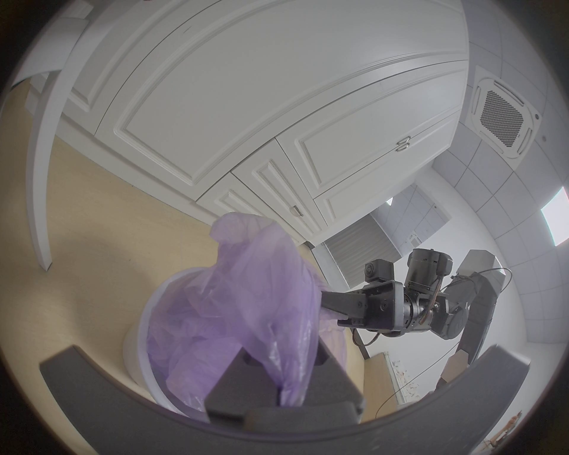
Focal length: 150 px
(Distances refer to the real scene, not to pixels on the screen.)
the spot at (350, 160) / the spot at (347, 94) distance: 30.0 cm.
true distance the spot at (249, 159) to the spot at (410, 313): 53.8 cm.
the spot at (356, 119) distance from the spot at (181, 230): 76.6 cm.
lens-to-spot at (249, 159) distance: 46.7 cm.
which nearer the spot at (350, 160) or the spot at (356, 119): The spot at (356, 119).
